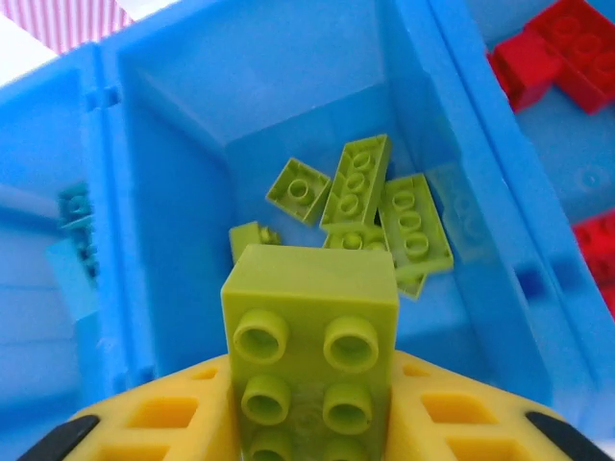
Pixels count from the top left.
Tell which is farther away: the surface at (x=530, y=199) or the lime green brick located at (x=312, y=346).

the surface at (x=530, y=199)

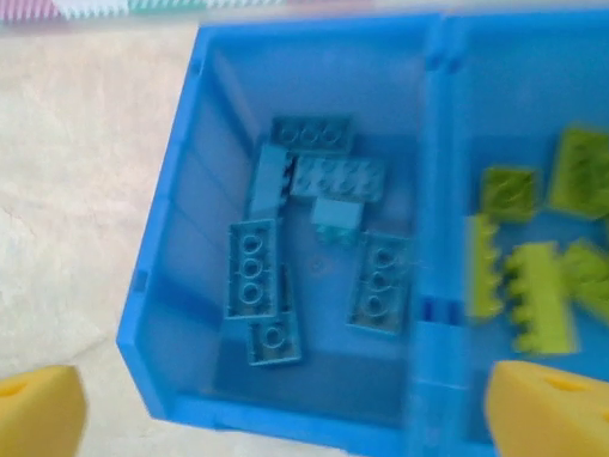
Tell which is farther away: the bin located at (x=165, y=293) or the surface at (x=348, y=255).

the surface at (x=348, y=255)

